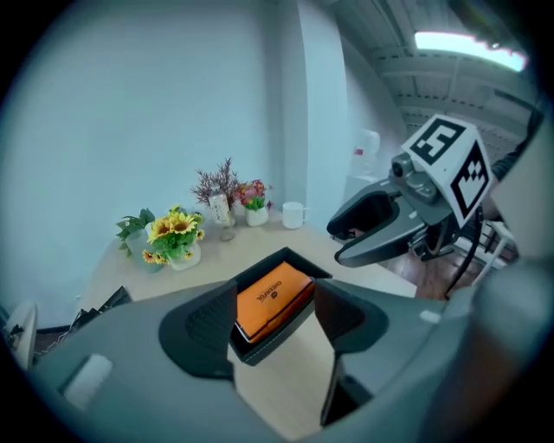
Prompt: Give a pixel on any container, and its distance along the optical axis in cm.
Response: <290, 253>, 30.1 centimeters

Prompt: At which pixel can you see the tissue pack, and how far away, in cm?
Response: <272, 298>, 20.7 centimeters

